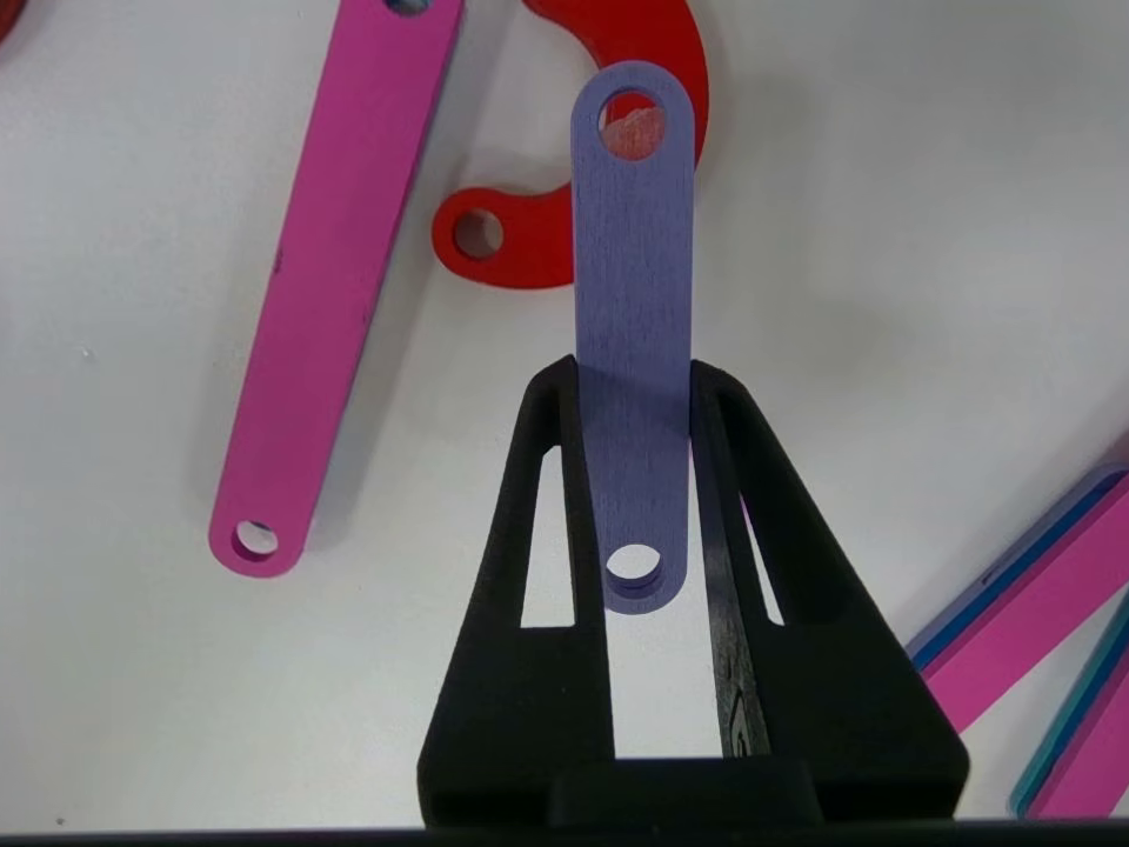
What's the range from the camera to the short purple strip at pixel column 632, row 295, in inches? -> about 4.6 inches
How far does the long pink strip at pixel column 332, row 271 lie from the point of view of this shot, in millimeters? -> about 146 millimeters
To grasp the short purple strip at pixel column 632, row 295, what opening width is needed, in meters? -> about 0.018 meters
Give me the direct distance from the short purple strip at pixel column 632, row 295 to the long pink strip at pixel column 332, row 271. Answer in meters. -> about 0.063 meters
